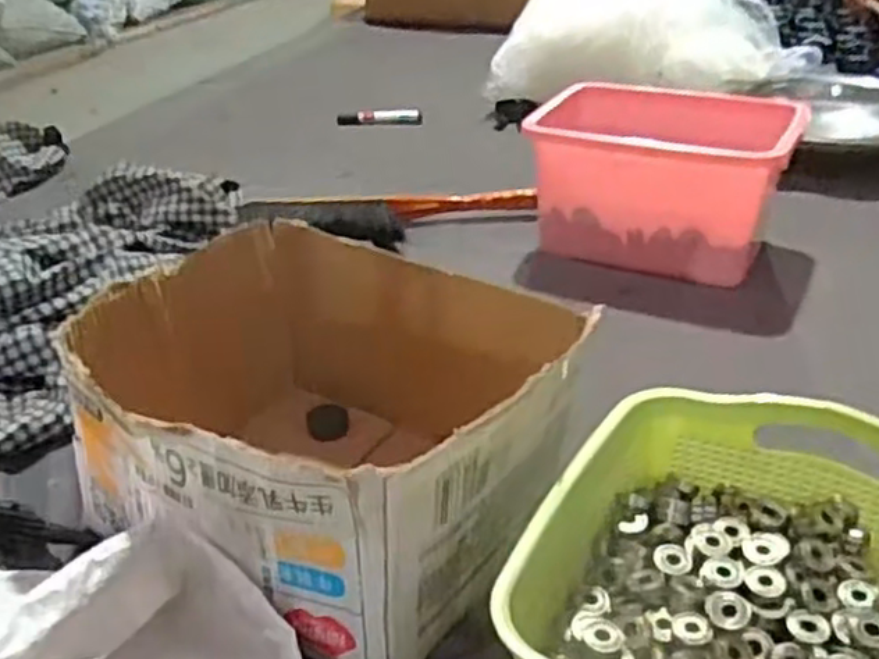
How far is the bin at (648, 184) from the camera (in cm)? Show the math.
Edge pixels: (521, 121), (808, 121)
Physical size ≈ 31.1 cm
Apparent size = 808 - 521 = 287 px
Focal length ≈ 920 px
Distance from the camera = focal length · physical size / apparent size = 920 · 31.1 / 287 = 99.7 cm
